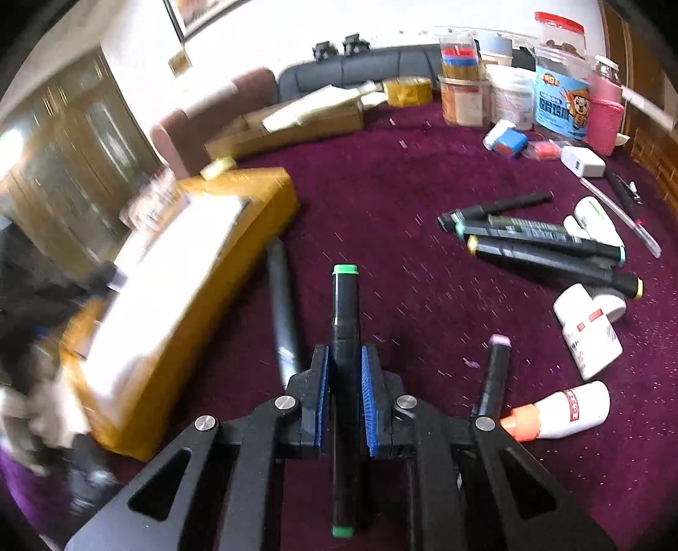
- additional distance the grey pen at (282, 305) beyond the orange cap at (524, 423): 0.10m.
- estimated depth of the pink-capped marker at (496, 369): 0.13m.
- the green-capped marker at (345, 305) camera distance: 0.12m.
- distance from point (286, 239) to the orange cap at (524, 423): 0.25m.
